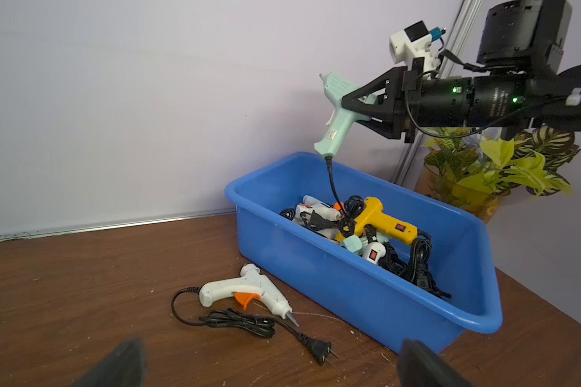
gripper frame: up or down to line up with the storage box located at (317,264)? Down.
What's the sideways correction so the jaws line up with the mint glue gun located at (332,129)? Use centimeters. 10.1 cm right.
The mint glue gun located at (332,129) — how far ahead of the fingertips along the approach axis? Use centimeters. 33.8 cm.
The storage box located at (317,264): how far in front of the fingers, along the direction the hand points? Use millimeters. 237 mm.
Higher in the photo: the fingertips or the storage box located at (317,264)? The storage box located at (317,264).
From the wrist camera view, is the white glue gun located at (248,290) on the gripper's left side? Yes.
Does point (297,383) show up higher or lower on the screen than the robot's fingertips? Lower.
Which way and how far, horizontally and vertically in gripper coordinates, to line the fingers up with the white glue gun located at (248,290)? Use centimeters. 2.7 cm left / 21.7 cm down.
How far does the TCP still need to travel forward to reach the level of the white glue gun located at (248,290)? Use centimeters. 23.6 cm.
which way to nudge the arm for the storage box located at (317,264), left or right Right.
